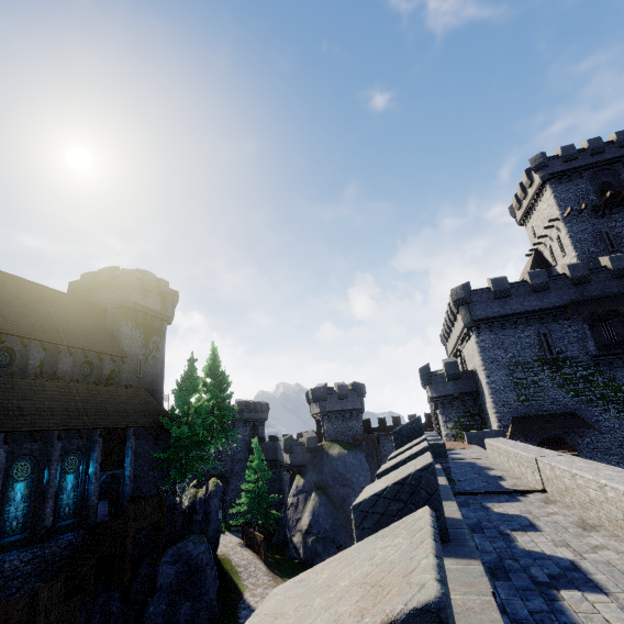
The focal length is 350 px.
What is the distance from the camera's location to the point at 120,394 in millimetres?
27278

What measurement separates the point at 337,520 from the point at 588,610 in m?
36.1

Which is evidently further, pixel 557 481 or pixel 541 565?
pixel 557 481

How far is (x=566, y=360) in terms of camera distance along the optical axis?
29762 millimetres

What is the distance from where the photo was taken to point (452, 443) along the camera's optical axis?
3277 centimetres

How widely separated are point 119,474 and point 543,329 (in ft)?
116

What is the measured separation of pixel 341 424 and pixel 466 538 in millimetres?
41985

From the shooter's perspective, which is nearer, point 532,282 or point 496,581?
point 496,581

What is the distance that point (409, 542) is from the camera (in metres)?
1.91

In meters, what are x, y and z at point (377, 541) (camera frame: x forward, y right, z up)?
(2.28, 0.41, -1.46)

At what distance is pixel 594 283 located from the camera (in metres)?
30.4

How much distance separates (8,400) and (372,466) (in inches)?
1531

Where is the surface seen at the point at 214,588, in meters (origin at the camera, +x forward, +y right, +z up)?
(24.63, -6.87, -19.42)

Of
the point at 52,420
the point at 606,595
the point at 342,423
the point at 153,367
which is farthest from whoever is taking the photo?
the point at 342,423

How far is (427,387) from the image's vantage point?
39593 mm

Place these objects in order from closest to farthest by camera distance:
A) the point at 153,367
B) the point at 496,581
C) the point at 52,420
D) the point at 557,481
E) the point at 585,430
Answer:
1. the point at 496,581
2. the point at 557,481
3. the point at 52,420
4. the point at 585,430
5. the point at 153,367

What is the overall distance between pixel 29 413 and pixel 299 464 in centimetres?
3069

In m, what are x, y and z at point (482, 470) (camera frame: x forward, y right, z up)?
(16.53, 7.82, -7.31)

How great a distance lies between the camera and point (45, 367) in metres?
23.8

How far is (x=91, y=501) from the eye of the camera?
21.8m

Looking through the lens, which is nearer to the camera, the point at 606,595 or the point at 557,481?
the point at 606,595

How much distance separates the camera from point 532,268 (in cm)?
4325

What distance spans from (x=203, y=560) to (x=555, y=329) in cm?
3273
